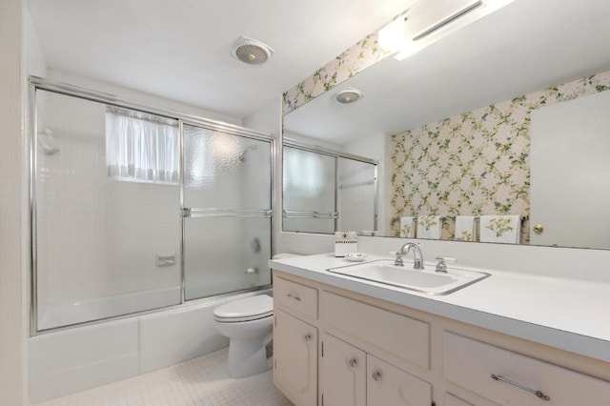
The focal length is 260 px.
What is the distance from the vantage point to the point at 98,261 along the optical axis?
2.20 metres

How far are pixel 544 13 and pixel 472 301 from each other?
3.97 ft

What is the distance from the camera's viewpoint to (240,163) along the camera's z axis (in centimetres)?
250

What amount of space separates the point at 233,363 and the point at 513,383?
1624 millimetres

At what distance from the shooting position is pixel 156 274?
245 cm

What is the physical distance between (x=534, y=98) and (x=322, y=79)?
136 centimetres

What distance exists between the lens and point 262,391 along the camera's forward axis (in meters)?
1.61

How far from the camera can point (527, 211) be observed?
3.54 feet

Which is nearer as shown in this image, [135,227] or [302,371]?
[302,371]

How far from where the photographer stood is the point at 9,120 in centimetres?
134

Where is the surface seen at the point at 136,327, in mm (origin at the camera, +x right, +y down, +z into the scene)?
(-1153, 853, 1804)

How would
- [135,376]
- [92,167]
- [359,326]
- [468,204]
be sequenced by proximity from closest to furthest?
[359,326], [468,204], [135,376], [92,167]

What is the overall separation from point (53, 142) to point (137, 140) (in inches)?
20.9

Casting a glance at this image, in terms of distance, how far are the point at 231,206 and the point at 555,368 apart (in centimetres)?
223

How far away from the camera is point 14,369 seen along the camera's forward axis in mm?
1331

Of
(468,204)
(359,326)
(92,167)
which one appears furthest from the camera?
(92,167)

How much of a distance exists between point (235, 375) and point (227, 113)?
8.14 feet

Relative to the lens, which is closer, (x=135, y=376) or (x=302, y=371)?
(x=302, y=371)

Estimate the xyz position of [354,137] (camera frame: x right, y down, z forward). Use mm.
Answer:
(334, -445, 1793)

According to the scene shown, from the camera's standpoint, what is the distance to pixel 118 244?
228 cm

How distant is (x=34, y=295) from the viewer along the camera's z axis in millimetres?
1518

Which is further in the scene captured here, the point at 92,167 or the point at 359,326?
the point at 92,167

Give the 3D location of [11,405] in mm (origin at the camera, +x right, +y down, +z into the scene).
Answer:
(-1454, 1005, 1306)
